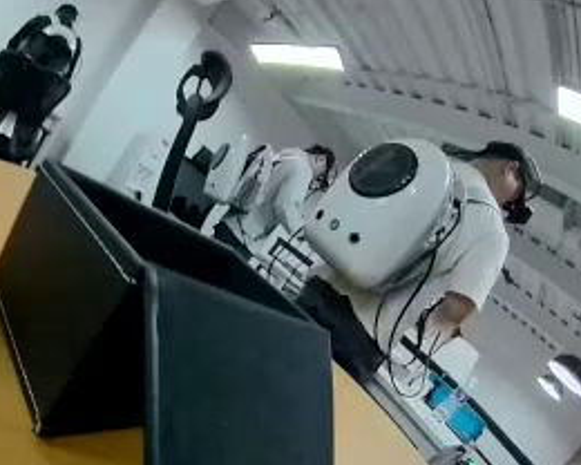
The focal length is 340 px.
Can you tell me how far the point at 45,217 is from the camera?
5.18 inches

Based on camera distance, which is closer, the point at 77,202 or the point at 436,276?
the point at 77,202

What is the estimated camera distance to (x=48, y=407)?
92 millimetres

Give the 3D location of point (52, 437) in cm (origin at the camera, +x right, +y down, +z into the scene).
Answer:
(-9.4, 8.1, 9.6)

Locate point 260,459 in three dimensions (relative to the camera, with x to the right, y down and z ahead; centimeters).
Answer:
(-0.7, 8.2, 10.6)

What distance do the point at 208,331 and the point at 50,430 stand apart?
81mm

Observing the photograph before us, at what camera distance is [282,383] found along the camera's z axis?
0.456ft

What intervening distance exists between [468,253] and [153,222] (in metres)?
0.776

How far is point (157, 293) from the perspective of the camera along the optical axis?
91mm

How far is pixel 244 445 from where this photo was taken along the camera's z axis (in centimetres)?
10.1

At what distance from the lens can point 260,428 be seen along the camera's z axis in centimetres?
11.3

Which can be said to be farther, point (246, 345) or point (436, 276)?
point (436, 276)

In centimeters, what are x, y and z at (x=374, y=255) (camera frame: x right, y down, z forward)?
(18.7, 4.8, 78.9)

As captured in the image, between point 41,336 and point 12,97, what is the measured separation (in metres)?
2.072

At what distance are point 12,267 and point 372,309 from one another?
2.669 ft

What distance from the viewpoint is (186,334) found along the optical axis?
96mm

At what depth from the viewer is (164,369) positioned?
0.082m

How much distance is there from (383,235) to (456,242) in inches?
7.26

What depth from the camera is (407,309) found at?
83.6 centimetres

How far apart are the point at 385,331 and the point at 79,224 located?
819mm
